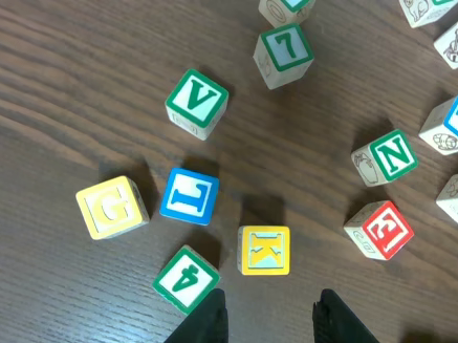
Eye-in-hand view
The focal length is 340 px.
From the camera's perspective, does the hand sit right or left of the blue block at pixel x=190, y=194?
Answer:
right
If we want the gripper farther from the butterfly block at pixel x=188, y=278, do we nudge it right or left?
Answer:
right
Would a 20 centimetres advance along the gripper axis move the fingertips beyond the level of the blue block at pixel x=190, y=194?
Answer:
Yes
